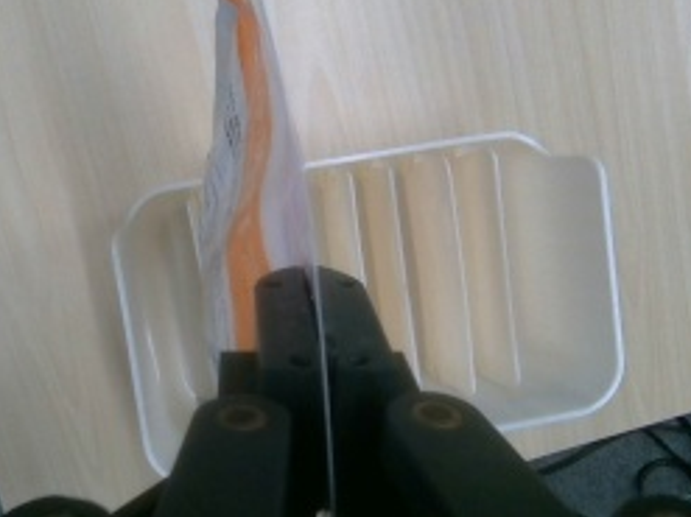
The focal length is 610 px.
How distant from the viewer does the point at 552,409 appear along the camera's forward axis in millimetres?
323

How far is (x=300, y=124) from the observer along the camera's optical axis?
36.6 centimetres

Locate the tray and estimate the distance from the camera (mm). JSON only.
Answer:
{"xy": [552, 275], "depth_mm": 354}

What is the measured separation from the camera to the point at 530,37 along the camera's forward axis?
39.8 centimetres

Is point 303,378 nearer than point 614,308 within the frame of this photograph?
Yes

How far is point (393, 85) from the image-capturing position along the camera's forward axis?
1.242ft

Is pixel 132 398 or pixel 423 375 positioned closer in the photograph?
pixel 132 398

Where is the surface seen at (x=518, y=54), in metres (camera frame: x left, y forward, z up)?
(-0.104, 0.397, 0.125)

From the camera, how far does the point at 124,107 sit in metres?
0.340

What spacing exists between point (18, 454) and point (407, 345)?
0.246 metres

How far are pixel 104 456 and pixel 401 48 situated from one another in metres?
0.306

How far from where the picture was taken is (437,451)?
2.67 inches

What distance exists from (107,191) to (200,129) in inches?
2.57

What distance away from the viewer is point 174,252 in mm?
351

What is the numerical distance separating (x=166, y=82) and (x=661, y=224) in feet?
1.077

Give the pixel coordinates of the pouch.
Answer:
(250, 191)

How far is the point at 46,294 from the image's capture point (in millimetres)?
335

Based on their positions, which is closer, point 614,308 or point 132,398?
point 614,308

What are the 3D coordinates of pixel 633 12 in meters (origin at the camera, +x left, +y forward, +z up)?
(-0.176, 0.414, 0.153)
